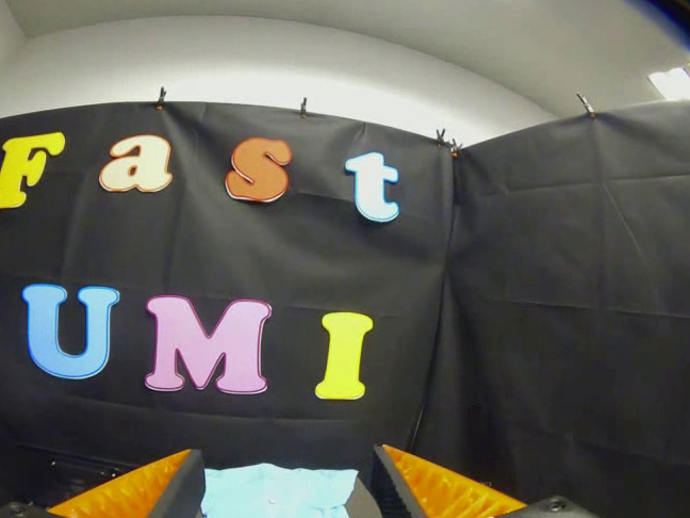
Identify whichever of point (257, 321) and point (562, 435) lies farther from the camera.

Point (257, 321) is the farther one.

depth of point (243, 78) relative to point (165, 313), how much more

25.7 centimetres behind.

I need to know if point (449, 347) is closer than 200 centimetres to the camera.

Yes.

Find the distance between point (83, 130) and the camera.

I'd estimate 85.9 centimetres.

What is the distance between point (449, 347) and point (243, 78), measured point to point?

That's roughly 131.9 centimetres.

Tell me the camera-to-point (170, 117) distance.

Close to 97.8 centimetres.

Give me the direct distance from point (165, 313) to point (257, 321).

I'd say 26.3 centimetres.

